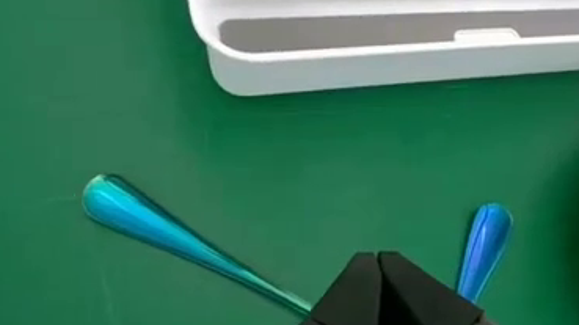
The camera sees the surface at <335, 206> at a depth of 8.7in.
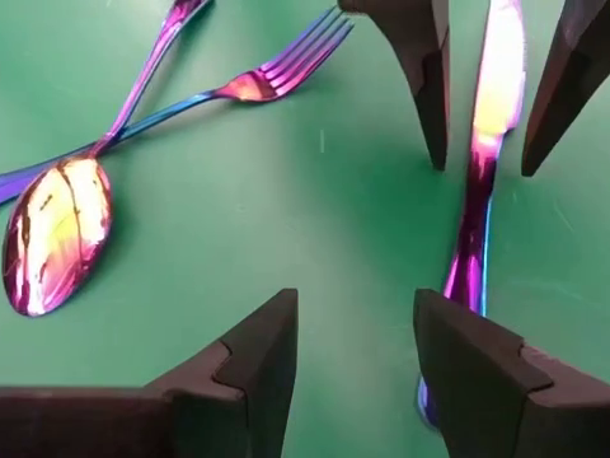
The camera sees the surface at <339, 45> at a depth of 8.4in.
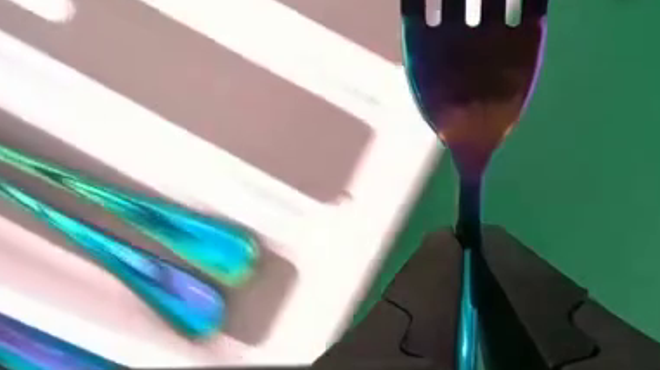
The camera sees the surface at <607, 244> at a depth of 8.7in.
